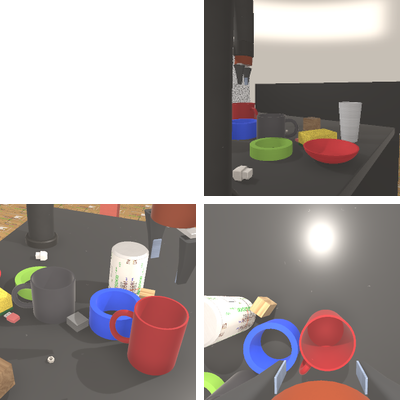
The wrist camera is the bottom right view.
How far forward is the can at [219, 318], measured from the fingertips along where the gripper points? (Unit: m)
The can at [219, 318] is 0.060 m ahead.
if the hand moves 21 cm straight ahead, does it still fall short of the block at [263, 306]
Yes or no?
no
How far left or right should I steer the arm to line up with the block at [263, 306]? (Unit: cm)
Estimate: 10.6 cm to the left.
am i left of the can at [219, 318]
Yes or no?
no
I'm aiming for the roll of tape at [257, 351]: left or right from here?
My answer: left.
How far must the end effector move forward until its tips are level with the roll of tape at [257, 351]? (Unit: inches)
The roll of tape at [257, 351] is 5.7 in ahead.
